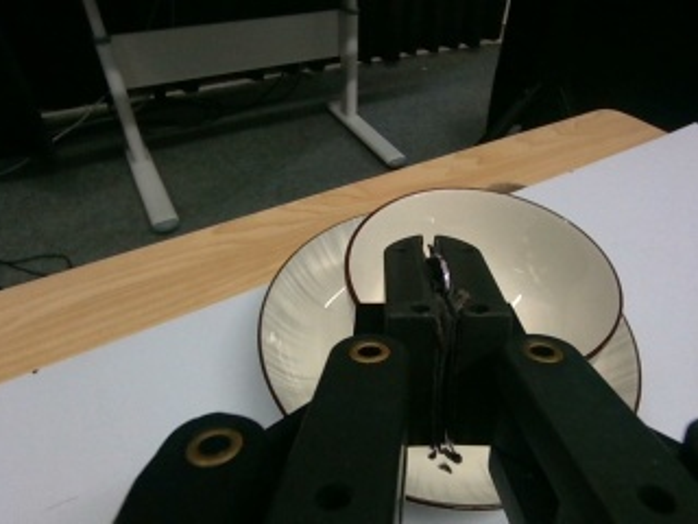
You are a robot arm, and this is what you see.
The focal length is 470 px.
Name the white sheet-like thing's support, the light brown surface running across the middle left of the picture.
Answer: A wooden tabletop
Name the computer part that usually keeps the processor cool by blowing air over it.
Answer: A cooling fan
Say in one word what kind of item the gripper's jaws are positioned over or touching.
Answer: Dishes
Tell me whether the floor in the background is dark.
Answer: Yes, the floor in the background is dark.
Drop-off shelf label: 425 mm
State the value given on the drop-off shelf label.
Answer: The drop-off shelf label gives 425 mm.
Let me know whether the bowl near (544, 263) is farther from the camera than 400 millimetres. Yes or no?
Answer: No.
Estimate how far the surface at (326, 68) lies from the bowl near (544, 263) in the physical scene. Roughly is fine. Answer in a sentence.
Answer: In the real scene, the bowl near (544, 263) and the surface at (326, 68) are separated by 2203 millimetres, point to point.
